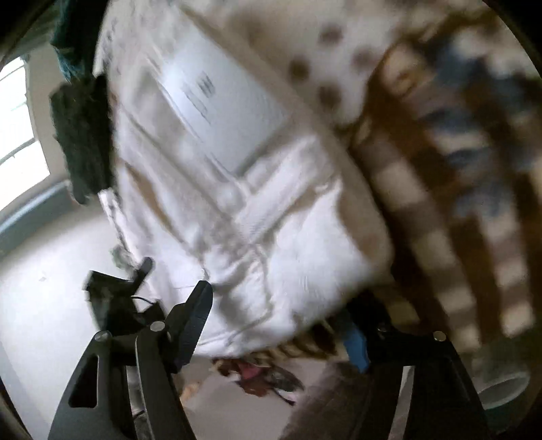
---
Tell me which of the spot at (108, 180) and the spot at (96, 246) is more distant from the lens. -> the spot at (96, 246)
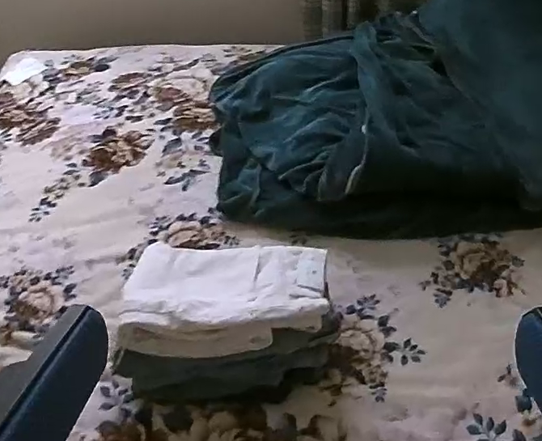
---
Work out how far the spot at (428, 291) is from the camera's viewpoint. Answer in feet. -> 3.3 feet
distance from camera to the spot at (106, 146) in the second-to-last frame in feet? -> 1.3 feet
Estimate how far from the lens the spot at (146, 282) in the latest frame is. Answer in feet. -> 2.8 feet
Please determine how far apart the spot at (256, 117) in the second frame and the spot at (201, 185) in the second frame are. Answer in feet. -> 0.7 feet
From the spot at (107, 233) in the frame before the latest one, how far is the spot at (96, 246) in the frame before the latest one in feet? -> 0.8 feet
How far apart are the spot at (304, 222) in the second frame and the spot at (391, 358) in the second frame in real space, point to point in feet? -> 1.2 feet
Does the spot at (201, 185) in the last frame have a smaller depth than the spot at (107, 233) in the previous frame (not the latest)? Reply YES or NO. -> YES
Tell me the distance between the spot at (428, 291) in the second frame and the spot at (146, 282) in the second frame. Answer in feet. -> 1.9 feet
